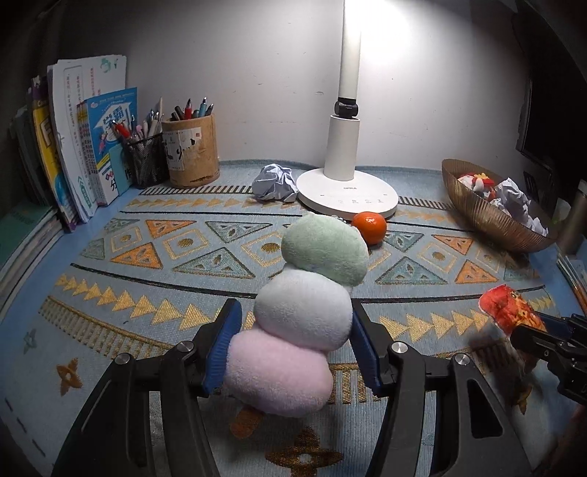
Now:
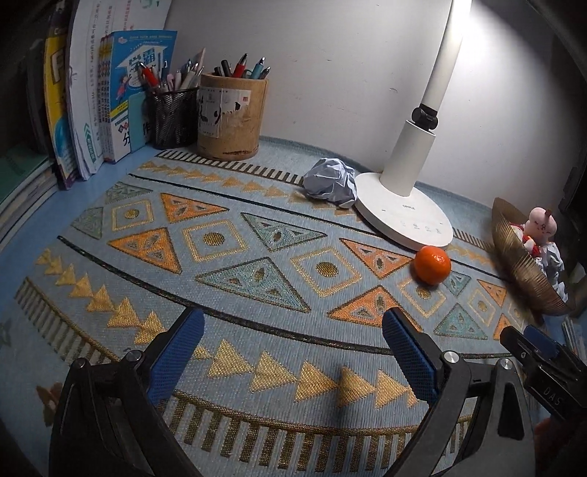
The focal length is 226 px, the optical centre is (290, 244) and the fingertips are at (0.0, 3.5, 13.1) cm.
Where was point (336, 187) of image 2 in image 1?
[277, 186]
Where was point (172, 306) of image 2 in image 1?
[156, 289]
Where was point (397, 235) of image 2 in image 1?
[337, 212]
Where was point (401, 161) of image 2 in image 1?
[335, 151]
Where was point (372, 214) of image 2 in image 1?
[311, 200]
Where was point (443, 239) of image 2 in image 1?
[386, 206]
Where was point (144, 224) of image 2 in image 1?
[135, 243]
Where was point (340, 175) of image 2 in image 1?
[277, 176]
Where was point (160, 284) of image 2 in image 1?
[148, 278]
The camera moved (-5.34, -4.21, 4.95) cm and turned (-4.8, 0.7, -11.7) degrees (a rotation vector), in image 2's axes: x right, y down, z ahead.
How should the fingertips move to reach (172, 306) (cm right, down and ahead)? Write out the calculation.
Match in image 1: (156, 289)
Lens distortion: too large to triangulate
Estimated depth ≈ 13.6 cm
Right of the camera ≈ -8.2 cm
Down from the camera ≈ 4.2 cm
Offset = (right, down, depth) - fingertips = (-8.2, 4.2, 13.6) - (0.0, 3.5, 13.1) = (-8.2, 0.7, 0.5) cm
Is that point where the fingertips would close? no
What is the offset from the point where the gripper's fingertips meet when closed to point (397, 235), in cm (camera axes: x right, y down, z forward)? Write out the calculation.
Match in image 1: (337, 212)
Lens distortion: too large to triangulate
Estimated depth ≈ 22.1 cm
Right of the camera ≈ 11.3 cm
Down from the camera ≈ -1.0 cm
Offset = (right, down, depth) - fingertips = (11.3, -1.0, 22.1) - (0.0, 3.5, 13.1) = (11.3, -4.5, 9.0) cm
Is that point where the fingertips would close? no
